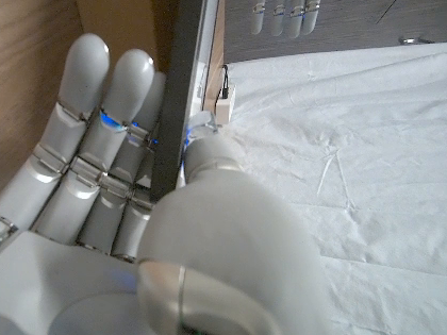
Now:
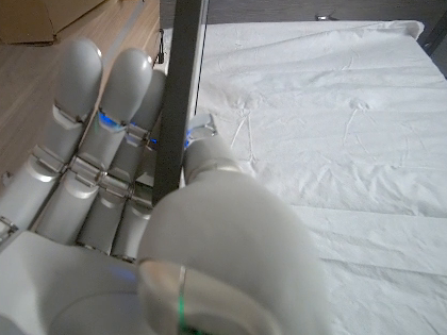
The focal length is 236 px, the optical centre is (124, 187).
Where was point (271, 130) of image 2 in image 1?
[372, 172]
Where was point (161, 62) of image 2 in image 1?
[225, 97]
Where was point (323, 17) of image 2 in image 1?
[409, 40]
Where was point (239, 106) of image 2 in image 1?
[323, 143]
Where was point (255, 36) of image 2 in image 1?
[333, 66]
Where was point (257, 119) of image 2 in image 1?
[349, 158]
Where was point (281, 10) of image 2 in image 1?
[354, 36]
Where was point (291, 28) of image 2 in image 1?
[378, 54]
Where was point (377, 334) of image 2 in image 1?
out of view
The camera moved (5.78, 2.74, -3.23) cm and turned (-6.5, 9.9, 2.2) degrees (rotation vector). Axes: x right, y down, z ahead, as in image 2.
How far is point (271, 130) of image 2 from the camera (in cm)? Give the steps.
In image 1: (372, 172)
Lens distortion: small
Corrected for the turn = (372, 172) rotated by (6.5, -9.9, -2.2) degrees = (300, 141)
Disparity in x = 300 − 271 = 29 px
Pixels from centre = 300 − 124 = 176 px
Depth = (focal length × move right − pixels from centre × move ahead) / disparity = (236 × 5.78 − 176 × (-3.23)) / 29 = (1364.08 − (-568.48)) / 29 = 1932.56 / 29 = 66.6 cm
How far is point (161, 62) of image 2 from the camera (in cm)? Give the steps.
In image 1: (225, 97)
Lens distortion: small, but non-square pixels can throw off triangulation
Estimated depth ≈ 84.3 cm
